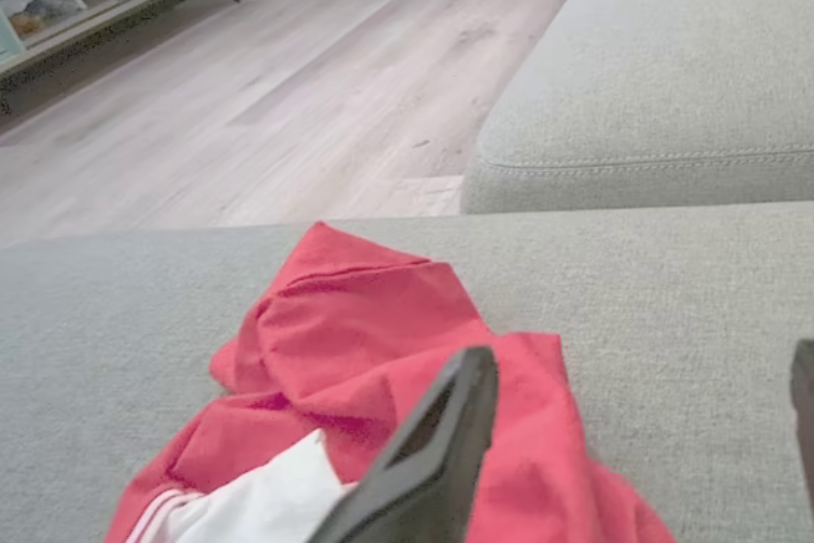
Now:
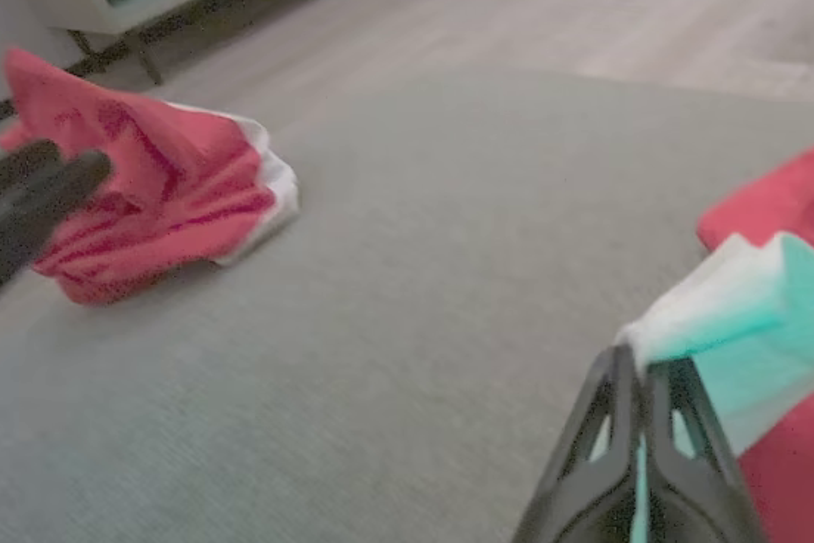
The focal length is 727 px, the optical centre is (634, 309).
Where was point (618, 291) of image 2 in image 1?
[129, 453]
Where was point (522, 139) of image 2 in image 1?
[59, 312]
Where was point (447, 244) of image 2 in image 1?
out of view
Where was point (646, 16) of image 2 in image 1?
[299, 153]
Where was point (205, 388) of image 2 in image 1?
out of view
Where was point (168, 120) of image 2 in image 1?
out of view
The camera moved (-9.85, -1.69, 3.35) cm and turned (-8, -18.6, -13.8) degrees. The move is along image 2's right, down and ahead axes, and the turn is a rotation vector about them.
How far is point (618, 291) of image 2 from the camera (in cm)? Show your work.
Same point in image 1: (129, 453)
Lens distortion: small
Corrected for the turn = (129, 453) rotated by (8, 18.6, 13.8) degrees = (419, 257)
Disparity in x = 419 - 618 = -199 px
Pixels from centre = 419 - 634 = -215 px
Depth = (focal length · move right - pixels from centre · move ahead) / disparity = (727 · (-9.85) - (-215) · 3.35) / (-199) = (-7160.95 - (-720.25)) / (-199) = -6440.7 / (-199) = 32.4 cm
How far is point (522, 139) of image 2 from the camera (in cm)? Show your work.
Same point in image 1: (59, 312)
Lens distortion: too large to triangulate
Depth ≈ 44.9 cm
